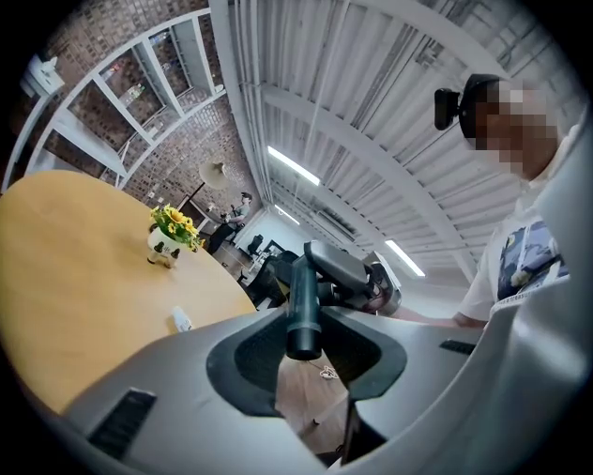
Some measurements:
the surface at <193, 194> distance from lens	25.5 in
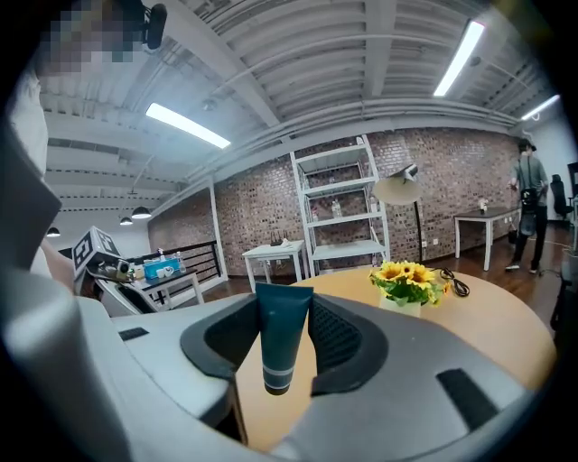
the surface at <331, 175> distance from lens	85.7 in
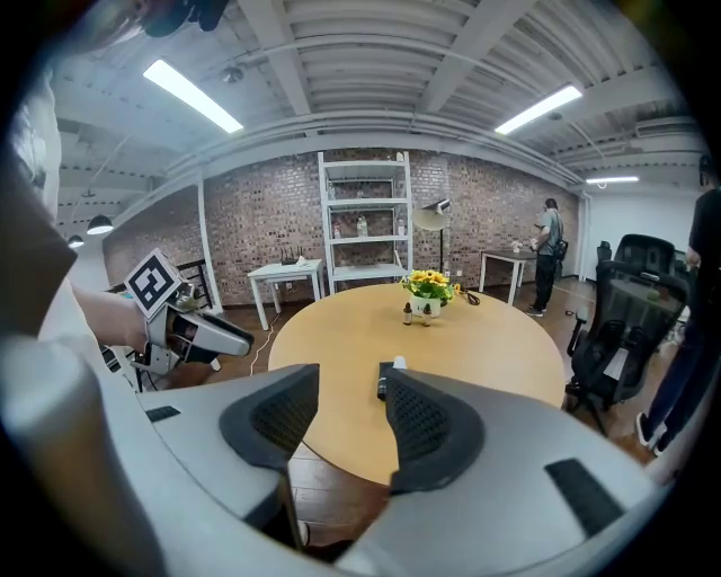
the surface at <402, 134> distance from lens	83.1 in
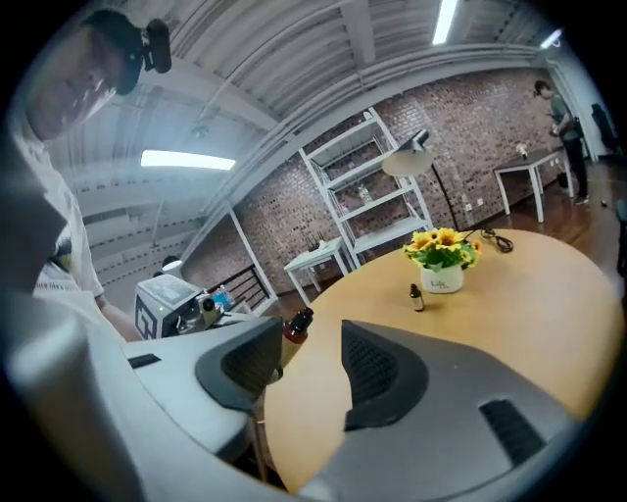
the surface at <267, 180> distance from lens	107.1 in
